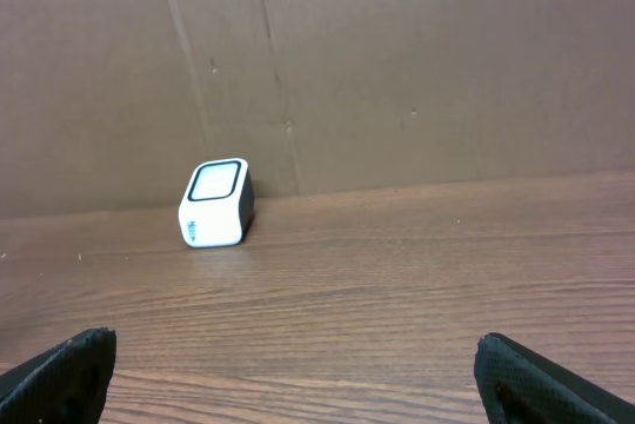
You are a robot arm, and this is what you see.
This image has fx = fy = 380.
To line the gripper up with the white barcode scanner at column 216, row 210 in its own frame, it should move 10.9 cm to the left and 14.3 cm down.
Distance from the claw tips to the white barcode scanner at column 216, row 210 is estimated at 43.6 cm.
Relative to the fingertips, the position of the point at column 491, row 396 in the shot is lower.
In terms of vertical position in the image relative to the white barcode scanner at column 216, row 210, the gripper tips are further down.
